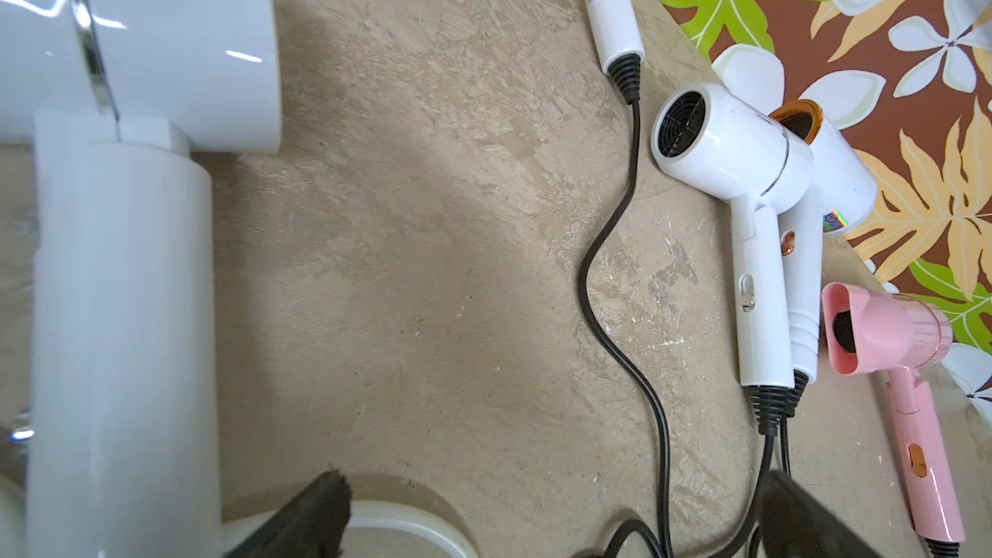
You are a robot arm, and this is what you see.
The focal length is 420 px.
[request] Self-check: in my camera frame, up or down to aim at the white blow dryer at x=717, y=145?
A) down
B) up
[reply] B) up
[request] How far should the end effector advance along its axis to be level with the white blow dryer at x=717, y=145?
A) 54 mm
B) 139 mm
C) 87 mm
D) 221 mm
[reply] D) 221 mm
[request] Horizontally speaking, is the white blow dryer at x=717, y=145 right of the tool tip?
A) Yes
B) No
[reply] A) Yes
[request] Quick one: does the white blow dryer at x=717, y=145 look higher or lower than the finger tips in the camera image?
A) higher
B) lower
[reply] A) higher
